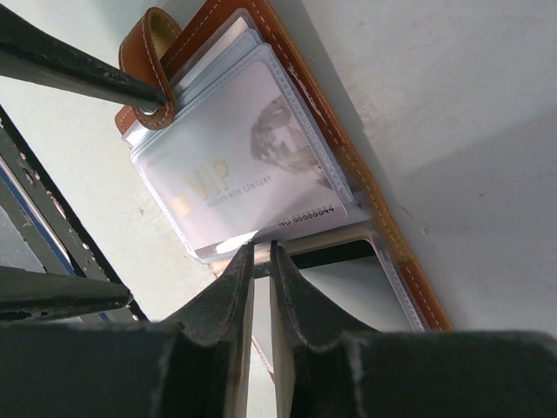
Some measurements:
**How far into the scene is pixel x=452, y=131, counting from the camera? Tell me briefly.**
Approximately 0.099 m.

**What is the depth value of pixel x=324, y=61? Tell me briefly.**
I'd say 0.109 m.

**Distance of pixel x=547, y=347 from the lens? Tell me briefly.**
0.033 m or so.

